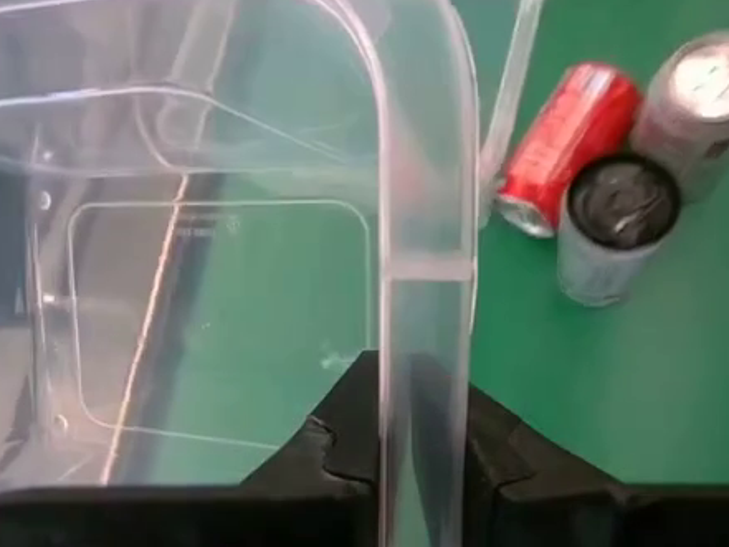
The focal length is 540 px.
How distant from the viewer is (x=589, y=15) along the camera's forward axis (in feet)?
1.56

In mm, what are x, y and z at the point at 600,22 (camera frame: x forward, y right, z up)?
(469, 204, 218)

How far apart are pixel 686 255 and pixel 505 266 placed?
0.434ft

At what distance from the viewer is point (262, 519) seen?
0.114 feet

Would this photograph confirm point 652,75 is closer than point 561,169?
No

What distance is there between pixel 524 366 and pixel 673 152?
183mm

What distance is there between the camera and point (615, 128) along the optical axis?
15.22 inches

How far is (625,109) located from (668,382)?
7.81 inches

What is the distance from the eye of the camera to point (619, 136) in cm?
39.0

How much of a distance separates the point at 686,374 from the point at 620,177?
18.9 centimetres

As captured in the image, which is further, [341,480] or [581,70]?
[581,70]

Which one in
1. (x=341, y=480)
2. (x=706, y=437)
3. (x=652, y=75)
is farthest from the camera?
(x=652, y=75)

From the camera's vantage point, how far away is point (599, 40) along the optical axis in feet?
1.53

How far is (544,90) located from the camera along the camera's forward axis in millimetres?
471

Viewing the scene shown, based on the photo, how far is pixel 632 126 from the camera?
388 mm

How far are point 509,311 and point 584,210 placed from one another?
165mm

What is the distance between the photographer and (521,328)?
42.9 cm

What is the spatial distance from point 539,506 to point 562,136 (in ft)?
1.26

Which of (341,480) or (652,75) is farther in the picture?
(652,75)

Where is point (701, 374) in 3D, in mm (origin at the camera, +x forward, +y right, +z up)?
(384, 240, -72)

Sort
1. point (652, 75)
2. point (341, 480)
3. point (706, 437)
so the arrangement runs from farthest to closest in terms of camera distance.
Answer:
point (652, 75) > point (706, 437) > point (341, 480)

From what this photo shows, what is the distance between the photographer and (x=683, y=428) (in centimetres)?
37.9

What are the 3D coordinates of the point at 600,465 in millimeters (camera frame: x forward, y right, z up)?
(389, 171, -139)
